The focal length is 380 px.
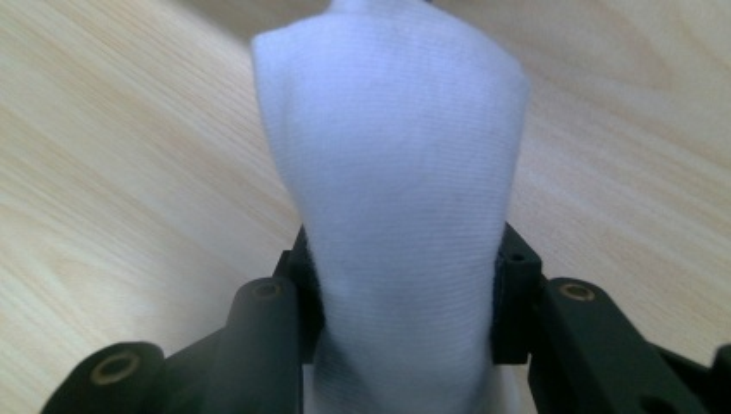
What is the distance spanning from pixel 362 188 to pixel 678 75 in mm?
129

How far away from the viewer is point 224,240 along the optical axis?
133 mm

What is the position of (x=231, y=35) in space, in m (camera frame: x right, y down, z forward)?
(-0.046, -0.060, 0.130)

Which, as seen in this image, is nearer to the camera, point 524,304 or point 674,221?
point 524,304

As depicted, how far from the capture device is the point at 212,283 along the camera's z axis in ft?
0.439

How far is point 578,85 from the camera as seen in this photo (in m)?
0.123

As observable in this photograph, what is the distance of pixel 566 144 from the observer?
0.404ft

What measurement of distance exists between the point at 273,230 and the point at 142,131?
2.34 inches

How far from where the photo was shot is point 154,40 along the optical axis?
0.435 feet

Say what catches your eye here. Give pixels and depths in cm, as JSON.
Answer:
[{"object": "cloth", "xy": [397, 173], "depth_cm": 5.2}]

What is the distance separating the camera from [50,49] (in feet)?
0.445

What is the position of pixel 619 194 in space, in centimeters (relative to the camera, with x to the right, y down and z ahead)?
(8.3, -0.4, 12.2)

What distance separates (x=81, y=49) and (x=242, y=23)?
60 mm

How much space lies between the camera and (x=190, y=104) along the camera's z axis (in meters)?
0.132

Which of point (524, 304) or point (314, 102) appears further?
point (524, 304)

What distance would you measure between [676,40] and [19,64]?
0.228 m

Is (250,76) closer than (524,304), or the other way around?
(524,304)

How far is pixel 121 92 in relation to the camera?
0.134 metres
